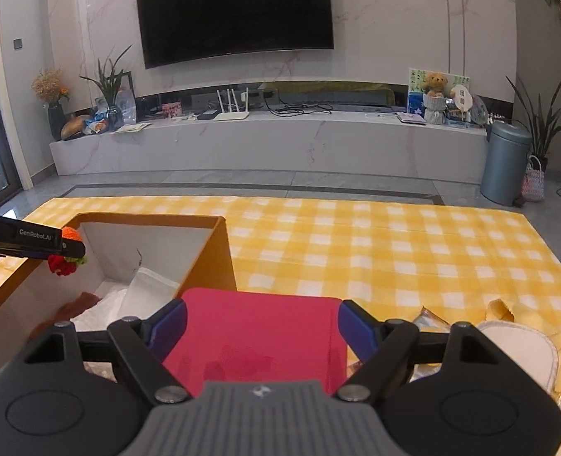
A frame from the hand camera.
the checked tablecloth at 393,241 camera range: 0.45 m
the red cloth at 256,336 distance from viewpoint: 0.18 m
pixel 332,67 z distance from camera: 1.61 m
